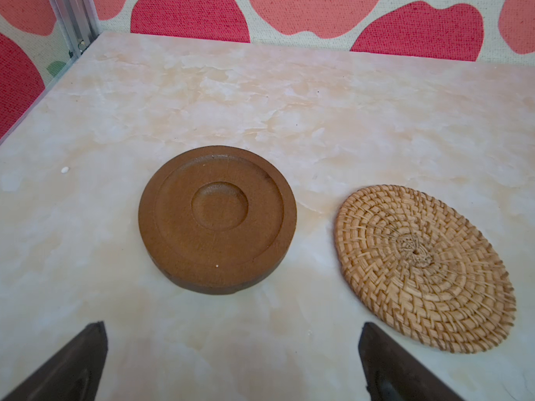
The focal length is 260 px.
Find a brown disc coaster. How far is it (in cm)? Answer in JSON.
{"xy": [218, 218], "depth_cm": 18.1}
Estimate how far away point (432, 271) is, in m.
0.16
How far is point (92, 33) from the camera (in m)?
0.40
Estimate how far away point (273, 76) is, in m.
0.31
